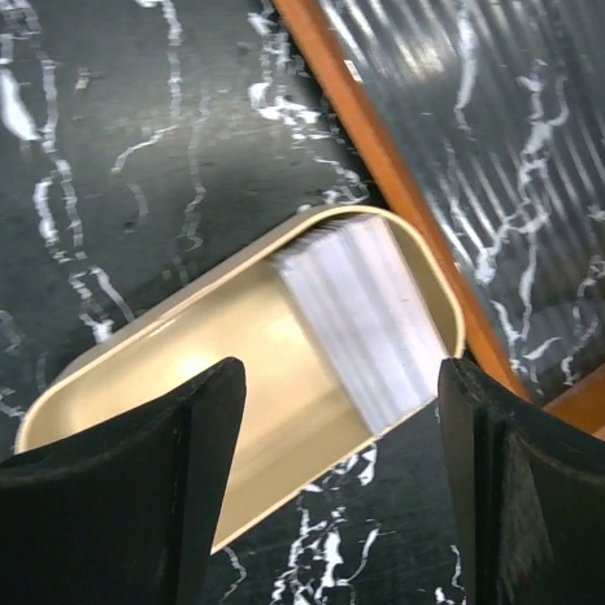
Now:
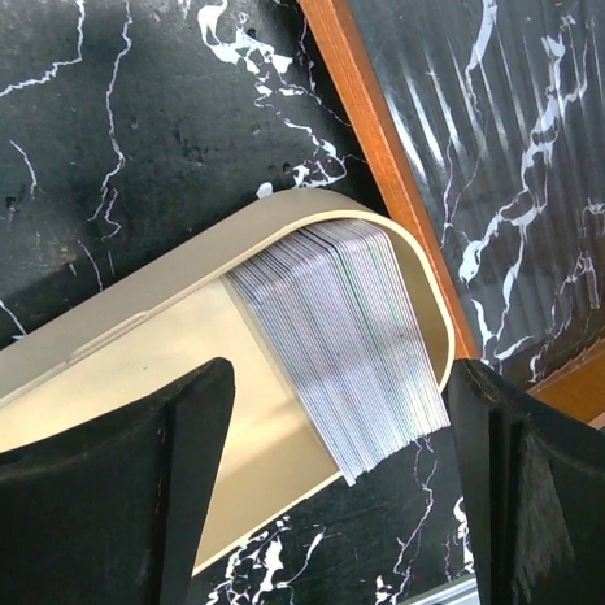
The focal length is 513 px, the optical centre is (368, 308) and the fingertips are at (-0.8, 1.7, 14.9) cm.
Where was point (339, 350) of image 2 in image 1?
[354, 312]
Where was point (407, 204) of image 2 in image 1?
[410, 207]
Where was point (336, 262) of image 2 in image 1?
[344, 238]
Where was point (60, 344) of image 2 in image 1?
[144, 322]
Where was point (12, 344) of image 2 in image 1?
[122, 328]
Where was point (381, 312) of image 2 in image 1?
[383, 277]
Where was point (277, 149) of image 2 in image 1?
[311, 179]
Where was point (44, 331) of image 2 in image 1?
[143, 317]
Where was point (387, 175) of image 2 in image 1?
[391, 185]
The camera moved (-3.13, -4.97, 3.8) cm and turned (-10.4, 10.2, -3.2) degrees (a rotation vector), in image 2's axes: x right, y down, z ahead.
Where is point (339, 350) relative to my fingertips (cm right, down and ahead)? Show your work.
Same point in image 1: (354, 312)
Lens distortion: small
Corrected for the turn = (354, 312) rotated by (10.4, -10.2, 3.2) degrees = (262, 213)
Shift in y = 213 - 350 = -137 px
Pixels from centre = 213 - 308 = -95 px
Depth = (focal length * move down - pixels from centre * move ahead) / shift = (513 * (-4.97) - (-95) * 3.8) / (-137) = (-2549.61 - (-361)) / (-137) = -2188.61 / (-137) = 16.0 cm
Right of the camera = (x - centre x) * depth / focal length = (339 - 368) * 16.0 / 513 = -0.9 cm
Down from the camera = (y - centre y) * depth / focal length = (350 - 308) * 16.0 / 513 = 1.3 cm
From the fingertips = (right, down, depth) - fingertips = (-0.9, 1.3, 16.0) - (-0.8, 1.7, 14.9) = (-0.1, -0.4, 1.1) cm
Between the fingers? maybe
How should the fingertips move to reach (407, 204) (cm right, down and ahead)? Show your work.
Same point in image 1: (410, 207)
Lens distortion: small
Corrected for the turn = (410, 207) rotated by (10.4, -10.2, 3.2) degrees = (327, 105)
Shift in y = 105 - 204 = -99 px
Pixels from centre = 105 - 308 = -203 px
Depth = (focal length * move down - pixels from centre * move ahead) / shift = (513 * (-4.97) - (-203) * 3.8) / (-99) = (-2549.61 - (-771.4)) / (-99) = -1778.21 / (-99) = 18.0 cm
Right of the camera = (x - centre x) * depth / focal length = (407 - 368) * 18.0 / 513 = 1.4 cm
Down from the camera = (y - centre y) * depth / focal length = (204 - 308) * 18.0 / 513 = -3.6 cm
From the fingertips = (right, down, depth) - fingertips = (1.4, -3.6, 18.0) - (-0.8, 1.7, 14.9) = (2.2, -5.3, 3.1) cm
Between the fingers? no
